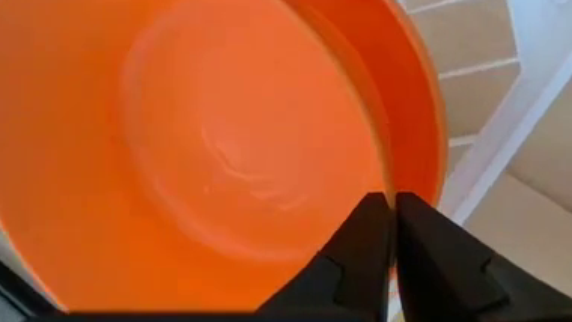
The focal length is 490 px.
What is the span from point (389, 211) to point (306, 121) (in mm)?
58

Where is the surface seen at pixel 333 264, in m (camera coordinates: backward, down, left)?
(-0.072, 0.015, -0.007)

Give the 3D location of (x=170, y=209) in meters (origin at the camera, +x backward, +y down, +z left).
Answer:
(-0.173, 0.016, 0.038)

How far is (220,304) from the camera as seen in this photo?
157 millimetres

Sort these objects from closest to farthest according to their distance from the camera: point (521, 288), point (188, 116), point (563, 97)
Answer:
point (521, 288), point (188, 116), point (563, 97)

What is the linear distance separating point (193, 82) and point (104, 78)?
2.8 centimetres

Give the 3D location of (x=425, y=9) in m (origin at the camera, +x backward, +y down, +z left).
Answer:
(-0.294, -0.095, -0.088)

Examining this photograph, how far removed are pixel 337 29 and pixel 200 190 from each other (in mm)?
74

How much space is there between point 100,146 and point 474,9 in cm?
22.5

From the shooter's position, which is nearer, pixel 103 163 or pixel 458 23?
pixel 103 163

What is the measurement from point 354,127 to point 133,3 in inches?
2.82

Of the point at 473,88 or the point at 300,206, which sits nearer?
the point at 300,206

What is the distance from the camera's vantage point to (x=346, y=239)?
0.08 metres

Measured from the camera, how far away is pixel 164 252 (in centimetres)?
16.7

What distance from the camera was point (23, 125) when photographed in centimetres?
15.2

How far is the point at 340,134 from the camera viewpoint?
0.14 metres

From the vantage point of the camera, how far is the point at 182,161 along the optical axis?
0.17m

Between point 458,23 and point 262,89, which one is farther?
point 458,23

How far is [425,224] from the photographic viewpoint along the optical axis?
86mm

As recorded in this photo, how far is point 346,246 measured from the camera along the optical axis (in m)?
0.08

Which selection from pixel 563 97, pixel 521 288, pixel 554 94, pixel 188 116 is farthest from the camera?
pixel 563 97

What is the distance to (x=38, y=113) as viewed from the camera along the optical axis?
15.4 centimetres
